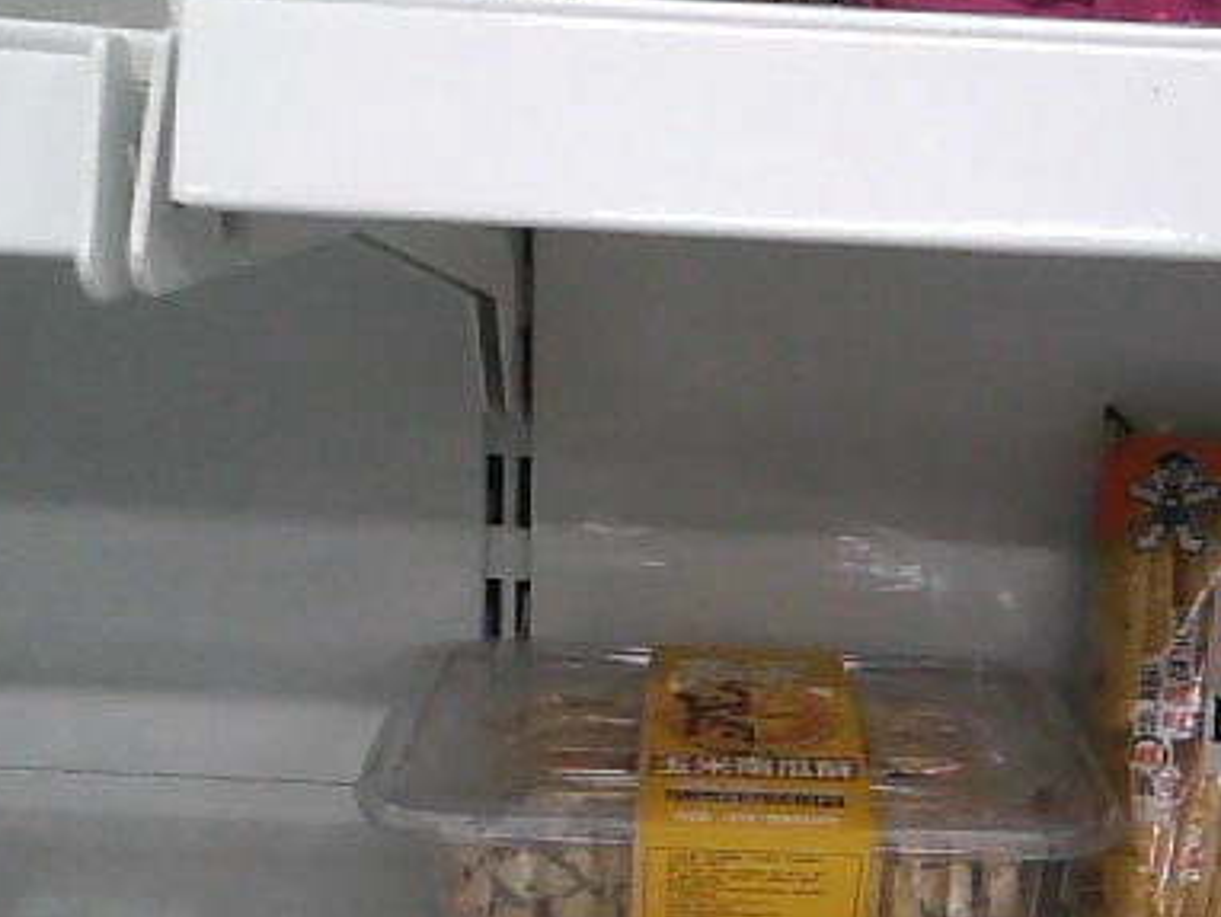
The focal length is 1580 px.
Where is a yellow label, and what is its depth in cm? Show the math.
Position in the image: (759, 813)
Opposite edges: (636, 838), (872, 850)
Size in pixels = sqrt((872 - 636)^2 + (850 - 838)^2) = 236 px
True size ≈ 7.1 cm
Distance = focal length * true size / size in pixels = 1580 * 7.1 / 236 = 47.5 cm
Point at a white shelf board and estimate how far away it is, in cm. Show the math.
Position in the image: (330, 97)
Opposite edges: (1000, 249), (1013, 19)
Size in pixels = sqrt((1013 - 1000)^2 + (249 - 19)^2) = 230 px
True size ≈ 2.9 cm
Distance = focal length * true size / size in pixels = 1580 * 2.9 / 230 = 19.9 cm
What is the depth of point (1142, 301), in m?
0.572
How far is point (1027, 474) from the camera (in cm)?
59.4
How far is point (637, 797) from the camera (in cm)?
47.7
